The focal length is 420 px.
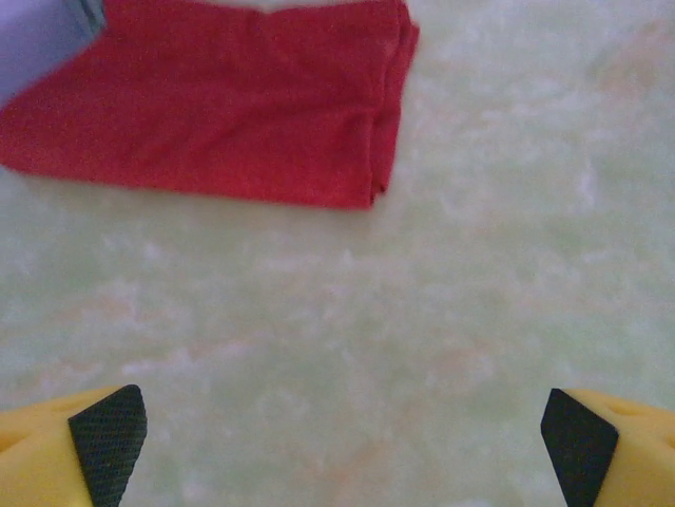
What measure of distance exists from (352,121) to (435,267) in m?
0.102

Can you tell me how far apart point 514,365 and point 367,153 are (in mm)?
135

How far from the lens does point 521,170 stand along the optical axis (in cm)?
26.3

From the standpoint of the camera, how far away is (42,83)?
0.288 meters

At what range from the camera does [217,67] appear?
0.306 m

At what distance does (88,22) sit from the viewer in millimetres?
440

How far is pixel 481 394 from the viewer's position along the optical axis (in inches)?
7.42

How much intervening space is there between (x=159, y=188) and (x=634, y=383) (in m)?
0.271

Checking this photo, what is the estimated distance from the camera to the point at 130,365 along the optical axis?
0.206m

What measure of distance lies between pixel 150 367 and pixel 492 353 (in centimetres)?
16.8

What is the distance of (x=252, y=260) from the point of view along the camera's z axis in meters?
0.237

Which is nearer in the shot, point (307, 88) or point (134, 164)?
point (134, 164)

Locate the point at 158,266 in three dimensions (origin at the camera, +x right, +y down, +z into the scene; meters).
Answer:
(-0.103, 0.008, 0.238)

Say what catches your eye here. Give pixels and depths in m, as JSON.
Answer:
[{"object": "red t-shirt", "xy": [212, 100], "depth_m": 0.273}]

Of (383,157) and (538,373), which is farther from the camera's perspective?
(383,157)

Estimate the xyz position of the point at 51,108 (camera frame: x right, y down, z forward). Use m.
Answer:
(-0.190, -0.096, 0.271)

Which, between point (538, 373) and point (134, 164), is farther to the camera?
point (134, 164)

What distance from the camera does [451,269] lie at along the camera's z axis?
0.226m
